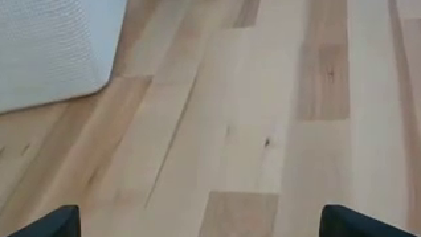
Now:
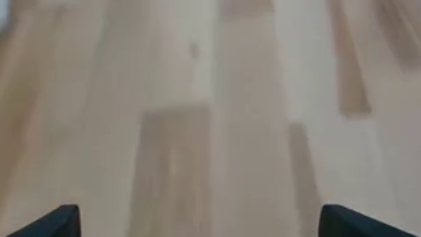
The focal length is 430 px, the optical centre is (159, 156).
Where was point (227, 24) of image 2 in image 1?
[302, 123]
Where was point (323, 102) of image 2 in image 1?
[390, 215]
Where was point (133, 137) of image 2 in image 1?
[198, 212]
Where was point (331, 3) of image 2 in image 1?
[407, 121]
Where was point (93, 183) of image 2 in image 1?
out of view
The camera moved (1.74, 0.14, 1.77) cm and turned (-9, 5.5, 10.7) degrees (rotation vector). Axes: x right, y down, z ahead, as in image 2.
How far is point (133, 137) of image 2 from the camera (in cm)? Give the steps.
In image 1: (198, 212)
Lens distortion: small
With the camera's turn undone = (198, 212) rotated by (9, -5.5, -10.7) degrees = (160, 140)
Shift in x = 160 - 133 = 27 px
Pixels from centre = 160 - 159 = 1 px
Depth = (focal length * move right - pixels from centre * move ahead) / shift = (430 * 1.74 - 1 * 1.77) / 27 = (748.2 - 1.77) / 27 = 746.43 / 27 = 27.6 cm
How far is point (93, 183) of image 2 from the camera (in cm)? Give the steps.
In image 1: out of view, so can't triangulate
Estimated depth ≈ 25.9 cm
